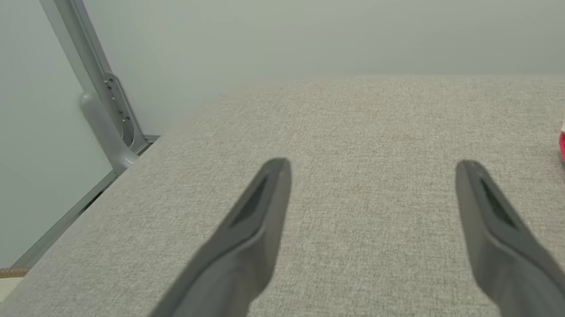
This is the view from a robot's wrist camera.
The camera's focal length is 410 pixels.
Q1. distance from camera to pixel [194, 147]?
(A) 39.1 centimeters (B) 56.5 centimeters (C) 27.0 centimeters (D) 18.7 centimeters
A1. (A) 39.1 centimeters

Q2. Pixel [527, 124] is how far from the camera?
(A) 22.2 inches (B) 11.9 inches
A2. (B) 11.9 inches

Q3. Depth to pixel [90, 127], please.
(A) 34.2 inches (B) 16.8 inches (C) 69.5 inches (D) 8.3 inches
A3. (A) 34.2 inches

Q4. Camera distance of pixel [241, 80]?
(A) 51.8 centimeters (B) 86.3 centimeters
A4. (B) 86.3 centimeters

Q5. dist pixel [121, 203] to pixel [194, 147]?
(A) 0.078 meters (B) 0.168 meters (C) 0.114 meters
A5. (A) 0.078 meters

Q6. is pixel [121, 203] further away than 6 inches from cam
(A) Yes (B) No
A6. (A) Yes

